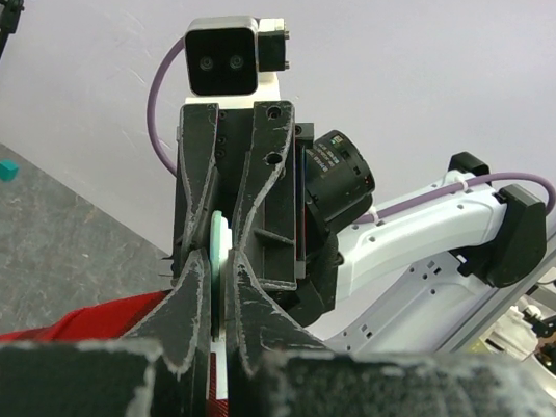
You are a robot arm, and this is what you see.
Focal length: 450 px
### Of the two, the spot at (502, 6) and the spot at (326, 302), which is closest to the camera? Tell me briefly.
The spot at (326, 302), it seems.

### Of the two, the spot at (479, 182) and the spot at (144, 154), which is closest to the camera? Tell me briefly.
The spot at (479, 182), it seems.

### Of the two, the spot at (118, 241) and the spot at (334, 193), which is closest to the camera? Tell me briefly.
The spot at (334, 193), it seems.

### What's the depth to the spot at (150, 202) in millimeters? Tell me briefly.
Depth: 844 millimeters.

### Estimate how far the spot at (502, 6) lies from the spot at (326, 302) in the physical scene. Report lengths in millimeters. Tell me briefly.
Best guess: 583 millimeters.

